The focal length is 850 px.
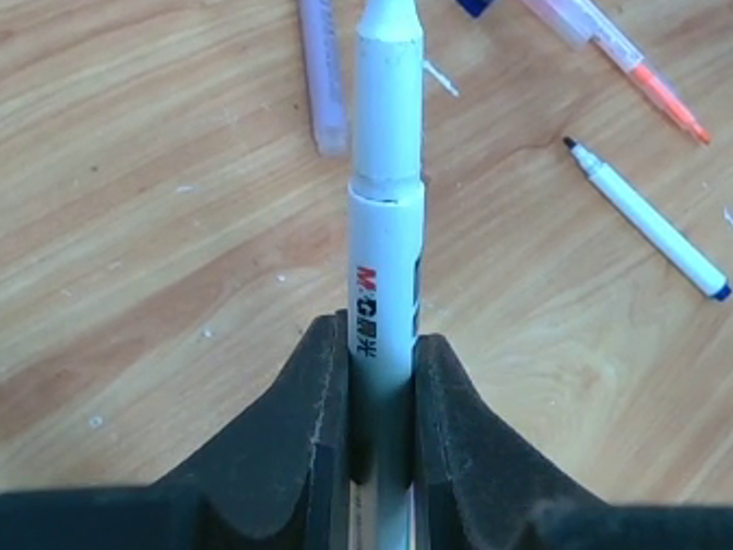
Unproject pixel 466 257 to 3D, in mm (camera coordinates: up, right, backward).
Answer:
(6, 35, -293)

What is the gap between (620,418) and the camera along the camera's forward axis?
296 mm

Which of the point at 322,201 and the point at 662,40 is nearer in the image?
the point at 322,201

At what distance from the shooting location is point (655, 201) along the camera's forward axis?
0.336 meters

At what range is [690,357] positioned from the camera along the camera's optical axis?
0.317 meters

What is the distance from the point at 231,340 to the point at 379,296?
0.482 feet

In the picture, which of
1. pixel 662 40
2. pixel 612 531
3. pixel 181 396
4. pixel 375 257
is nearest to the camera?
pixel 612 531

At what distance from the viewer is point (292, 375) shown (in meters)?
0.119

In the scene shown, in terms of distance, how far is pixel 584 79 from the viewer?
342 mm

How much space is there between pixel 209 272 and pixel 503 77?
144 mm

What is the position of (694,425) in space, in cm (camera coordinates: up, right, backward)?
(-5.4, 12.0, -30.7)

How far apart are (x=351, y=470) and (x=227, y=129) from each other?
0.559ft

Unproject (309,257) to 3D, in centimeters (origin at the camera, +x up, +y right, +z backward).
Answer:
(0.6, -1.8, -27.1)

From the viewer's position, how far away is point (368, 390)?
0.397 feet

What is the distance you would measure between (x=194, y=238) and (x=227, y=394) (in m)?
0.048

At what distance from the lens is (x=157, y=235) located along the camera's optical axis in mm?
254

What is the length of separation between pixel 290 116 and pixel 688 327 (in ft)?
0.556

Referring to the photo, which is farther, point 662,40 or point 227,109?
point 662,40

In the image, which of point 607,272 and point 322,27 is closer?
point 322,27

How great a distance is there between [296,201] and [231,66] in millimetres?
51

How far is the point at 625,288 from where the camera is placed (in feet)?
1.034

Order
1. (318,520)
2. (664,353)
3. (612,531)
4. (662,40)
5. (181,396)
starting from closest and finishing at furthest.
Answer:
(612,531)
(318,520)
(181,396)
(664,353)
(662,40)

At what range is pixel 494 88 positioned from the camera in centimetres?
32.2
